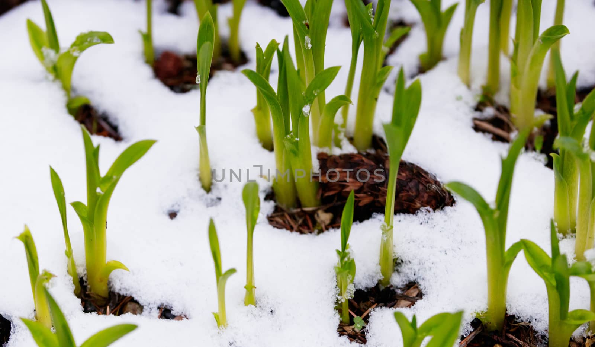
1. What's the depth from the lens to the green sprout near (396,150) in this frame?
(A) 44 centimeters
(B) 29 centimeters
(A) 44 centimeters
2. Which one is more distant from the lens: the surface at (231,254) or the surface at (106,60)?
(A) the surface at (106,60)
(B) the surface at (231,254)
(A) the surface at (106,60)
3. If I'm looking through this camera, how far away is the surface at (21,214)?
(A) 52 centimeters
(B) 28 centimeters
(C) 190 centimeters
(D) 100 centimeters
(A) 52 centimeters
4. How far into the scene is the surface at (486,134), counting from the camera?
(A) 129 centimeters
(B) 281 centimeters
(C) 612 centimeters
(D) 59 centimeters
(D) 59 centimeters
